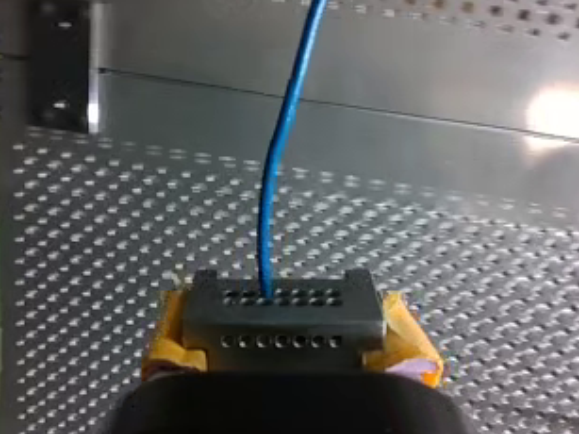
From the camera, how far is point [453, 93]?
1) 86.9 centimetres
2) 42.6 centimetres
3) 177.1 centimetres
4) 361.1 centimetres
2)
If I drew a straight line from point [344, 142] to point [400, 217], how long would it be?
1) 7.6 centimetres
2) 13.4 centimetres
1)
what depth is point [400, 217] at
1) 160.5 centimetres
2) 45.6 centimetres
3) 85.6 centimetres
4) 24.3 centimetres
2)
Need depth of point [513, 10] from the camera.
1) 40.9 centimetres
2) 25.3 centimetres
1)
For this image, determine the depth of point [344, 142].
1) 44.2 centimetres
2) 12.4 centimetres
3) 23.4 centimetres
1)
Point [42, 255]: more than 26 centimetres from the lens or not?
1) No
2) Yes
2)
